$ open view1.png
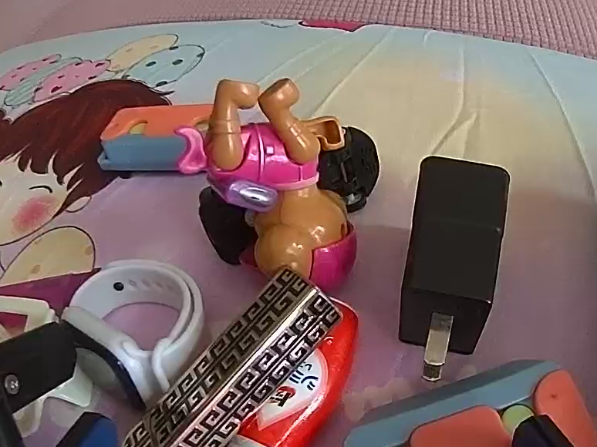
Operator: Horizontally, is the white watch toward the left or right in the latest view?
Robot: left
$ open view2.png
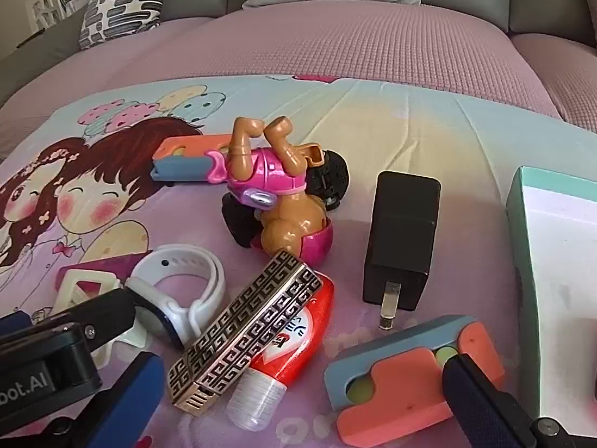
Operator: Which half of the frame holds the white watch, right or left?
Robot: left
